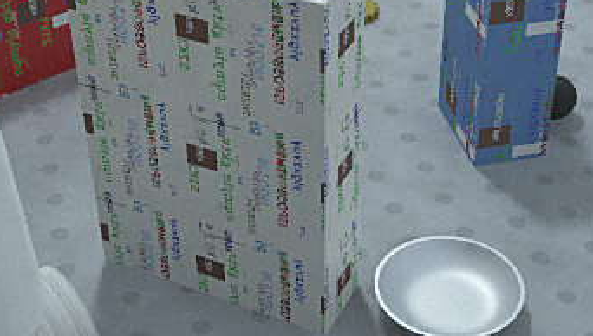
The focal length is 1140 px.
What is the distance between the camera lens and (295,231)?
77.4 centimetres

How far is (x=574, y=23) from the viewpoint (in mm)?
1161

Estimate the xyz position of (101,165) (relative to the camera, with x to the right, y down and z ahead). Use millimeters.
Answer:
(-141, -2, 829)

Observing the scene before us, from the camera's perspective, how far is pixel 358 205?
0.810m

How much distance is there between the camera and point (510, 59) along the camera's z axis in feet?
2.999

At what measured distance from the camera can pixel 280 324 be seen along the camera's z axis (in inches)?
32.70

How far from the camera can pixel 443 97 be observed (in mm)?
1028

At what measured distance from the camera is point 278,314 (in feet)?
2.728

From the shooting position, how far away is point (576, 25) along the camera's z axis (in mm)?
1159

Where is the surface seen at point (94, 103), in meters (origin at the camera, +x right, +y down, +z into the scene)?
(-0.140, -0.045, 0.794)

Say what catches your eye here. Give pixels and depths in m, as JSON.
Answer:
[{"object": "bowl", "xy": [449, 288], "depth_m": 0.852}, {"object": "box", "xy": [501, 42], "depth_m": 0.902}]
